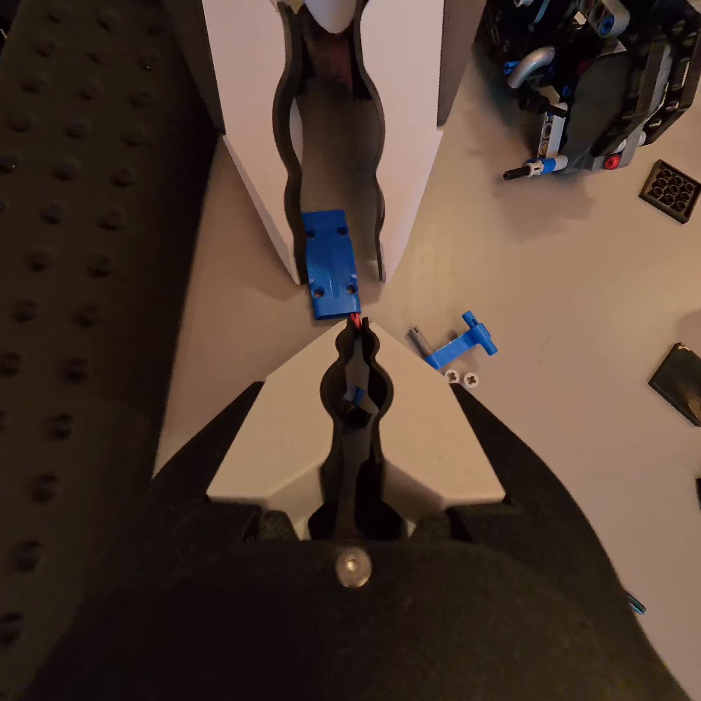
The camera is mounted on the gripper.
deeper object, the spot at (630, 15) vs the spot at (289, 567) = the spot at (630, 15)
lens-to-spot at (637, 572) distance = 0.14 meters
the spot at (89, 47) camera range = 0.15 meters
